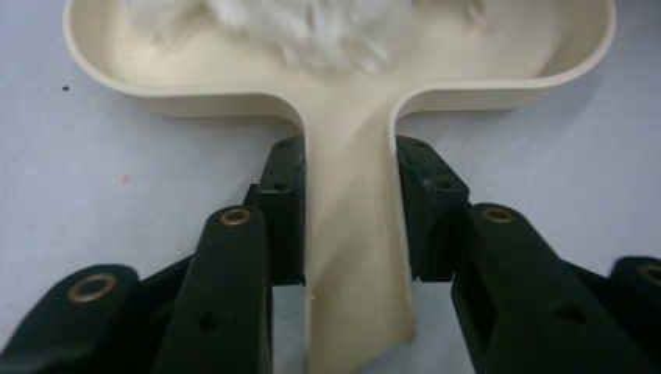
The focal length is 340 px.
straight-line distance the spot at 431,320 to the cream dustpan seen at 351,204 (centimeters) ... 5
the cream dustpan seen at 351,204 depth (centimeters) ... 10
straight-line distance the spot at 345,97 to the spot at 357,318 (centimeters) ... 7
